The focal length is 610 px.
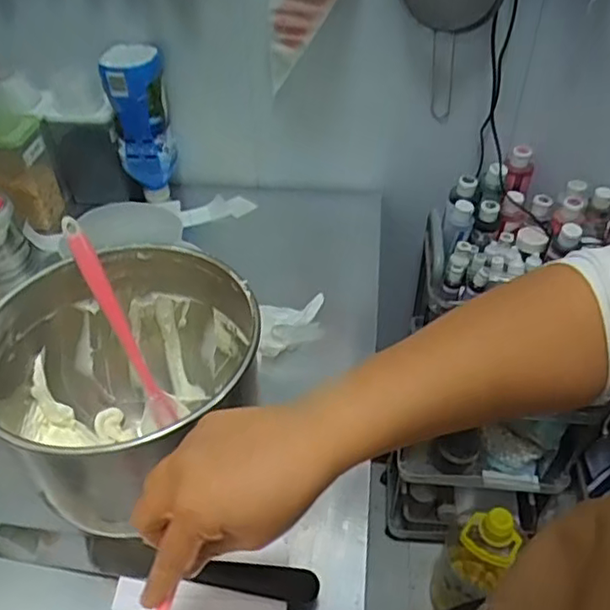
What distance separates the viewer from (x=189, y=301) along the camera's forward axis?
0.62 metres

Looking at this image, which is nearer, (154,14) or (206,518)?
(206,518)

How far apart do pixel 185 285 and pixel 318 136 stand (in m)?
0.58

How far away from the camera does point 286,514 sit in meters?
0.34

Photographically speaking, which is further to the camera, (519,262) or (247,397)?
(519,262)

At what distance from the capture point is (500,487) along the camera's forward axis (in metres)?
1.23

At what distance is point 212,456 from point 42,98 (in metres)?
0.85

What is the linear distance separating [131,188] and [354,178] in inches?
16.62

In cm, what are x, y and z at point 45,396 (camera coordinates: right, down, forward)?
(-24.9, 8.8, 58.5)

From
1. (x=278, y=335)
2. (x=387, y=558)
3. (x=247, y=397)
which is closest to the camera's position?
(x=247, y=397)

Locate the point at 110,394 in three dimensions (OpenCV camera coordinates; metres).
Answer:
(-0.212, 0.098, 0.664)

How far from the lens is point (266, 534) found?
335 millimetres

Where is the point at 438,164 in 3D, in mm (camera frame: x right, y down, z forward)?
(242, -254, 1104)

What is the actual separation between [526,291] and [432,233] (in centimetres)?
64.9

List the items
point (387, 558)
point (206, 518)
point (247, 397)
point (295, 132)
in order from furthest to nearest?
point (387, 558) → point (295, 132) → point (247, 397) → point (206, 518)

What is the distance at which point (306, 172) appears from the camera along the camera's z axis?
1.19 meters

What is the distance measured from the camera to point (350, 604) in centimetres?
55.0

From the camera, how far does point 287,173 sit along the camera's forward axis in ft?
3.95

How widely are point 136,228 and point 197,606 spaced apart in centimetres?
52.4

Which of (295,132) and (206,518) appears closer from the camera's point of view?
(206,518)

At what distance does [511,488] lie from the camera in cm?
122.6

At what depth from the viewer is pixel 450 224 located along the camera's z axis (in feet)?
3.07

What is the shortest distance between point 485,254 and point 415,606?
34.21 inches
